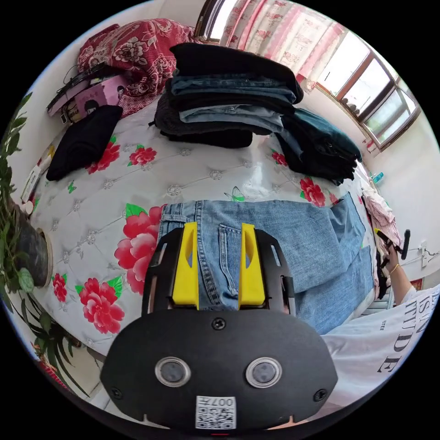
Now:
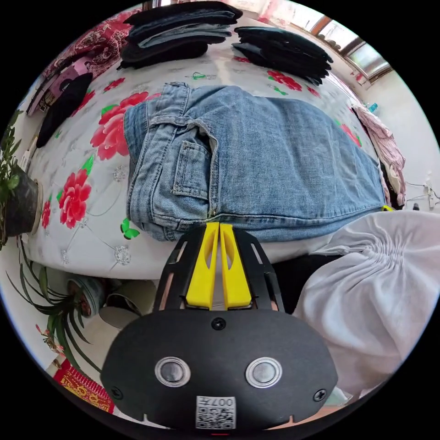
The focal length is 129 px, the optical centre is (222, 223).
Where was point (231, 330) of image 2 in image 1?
on the gripper
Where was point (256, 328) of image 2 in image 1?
on the gripper
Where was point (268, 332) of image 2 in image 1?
on the gripper
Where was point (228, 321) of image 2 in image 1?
on the gripper
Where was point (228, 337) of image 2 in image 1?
on the gripper
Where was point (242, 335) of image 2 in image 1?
on the gripper
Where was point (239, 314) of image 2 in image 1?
on the gripper
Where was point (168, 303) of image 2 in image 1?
on the gripper
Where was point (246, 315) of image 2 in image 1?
on the gripper
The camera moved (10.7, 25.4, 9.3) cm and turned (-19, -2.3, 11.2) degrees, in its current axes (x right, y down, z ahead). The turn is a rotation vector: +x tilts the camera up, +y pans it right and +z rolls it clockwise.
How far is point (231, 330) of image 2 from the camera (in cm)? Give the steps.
In image 1: it moves with the camera, so can't triangulate
Depth by eye: about 4.4 cm
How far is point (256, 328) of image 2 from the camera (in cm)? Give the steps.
In image 1: it moves with the camera, so can't triangulate
Depth by eye: about 4.4 cm
